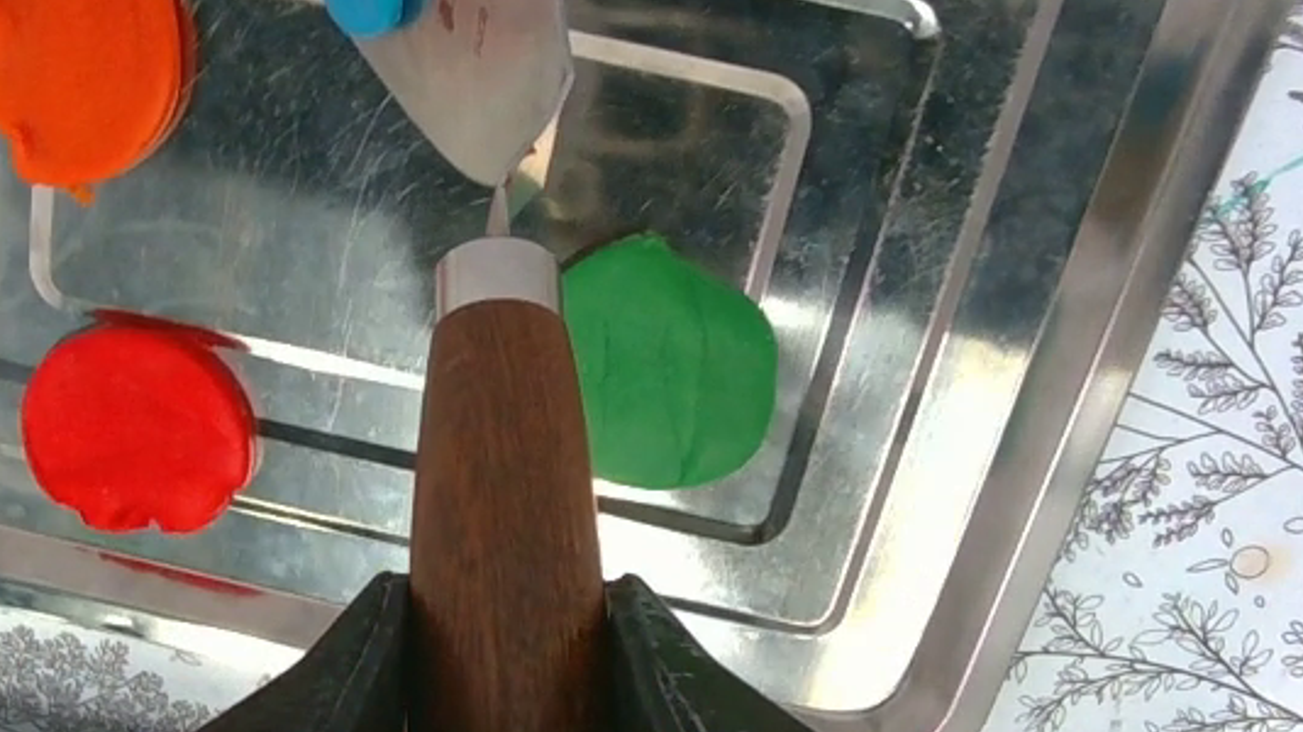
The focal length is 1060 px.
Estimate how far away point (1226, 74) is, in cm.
21.7
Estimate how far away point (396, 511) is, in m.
0.280
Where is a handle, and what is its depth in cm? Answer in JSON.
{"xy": [508, 701], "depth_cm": 11.5}
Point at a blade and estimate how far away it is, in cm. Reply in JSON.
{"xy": [472, 67], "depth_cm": 20.4}
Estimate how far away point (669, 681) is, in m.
0.100
